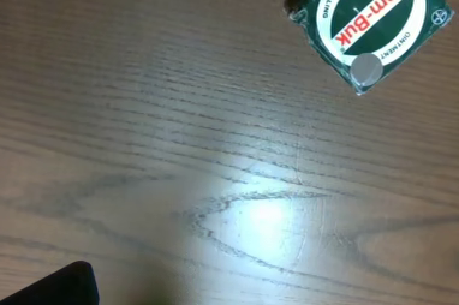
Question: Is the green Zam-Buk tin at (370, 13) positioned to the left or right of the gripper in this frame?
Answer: Right.

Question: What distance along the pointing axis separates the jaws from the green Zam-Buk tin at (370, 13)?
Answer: 13.6 cm.

